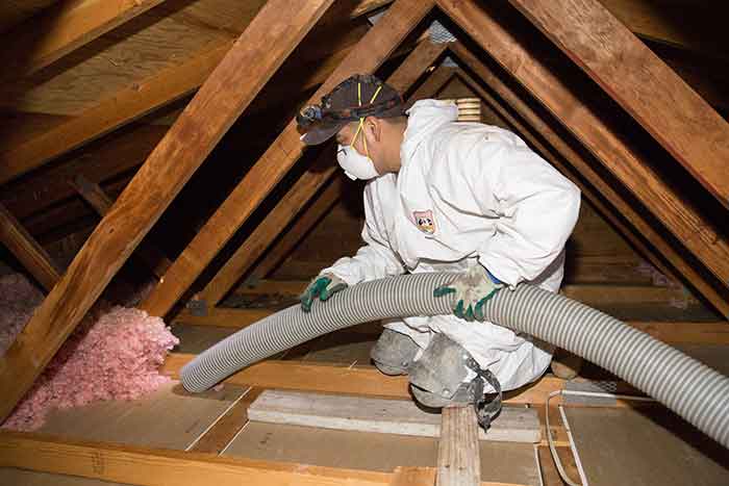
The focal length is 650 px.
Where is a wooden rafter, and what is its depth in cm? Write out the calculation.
Position in the image: (305, 188)
Opposite edges: (205, 303), (434, 45)
Span in the image = √((434 - 205)² + (303 - 45)²) = 345 px
True span ≈ 140.0 cm
Depth = focal length · true span / span in the image = 650 · 140.0 / 345 = 263.8 cm
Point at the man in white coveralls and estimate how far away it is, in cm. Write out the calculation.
Position in the image: (444, 231)
Opposite edges: (369, 75), (509, 387)
Span in the image = √((509 - 369)² + (387 - 75)²) = 342 px
True span ≈ 90.2 cm
Depth = focal length · true span / span in the image = 650 · 90.2 / 342 = 171.4 cm
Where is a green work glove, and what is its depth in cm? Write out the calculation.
Position in the image: (471, 291)
Opposite edges: (453, 306), (493, 276)
Span in the image = √((493 - 453)² + (306 - 276)²) = 50 px
True span ≈ 12.1 cm
Depth = focal length · true span / span in the image = 650 · 12.1 / 50 = 157.3 cm
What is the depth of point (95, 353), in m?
2.113
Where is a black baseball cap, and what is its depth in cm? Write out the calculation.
Position in the image: (348, 107)
Opposite edges: (298, 128), (394, 88)
Span in the image = √((394 - 298)² + (128 - 88)²) = 104 px
True span ≈ 27.5 cm
Depth = focal length · true span / span in the image = 650 · 27.5 / 104 = 171.9 cm
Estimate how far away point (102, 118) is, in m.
1.768
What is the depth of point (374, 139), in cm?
175.5
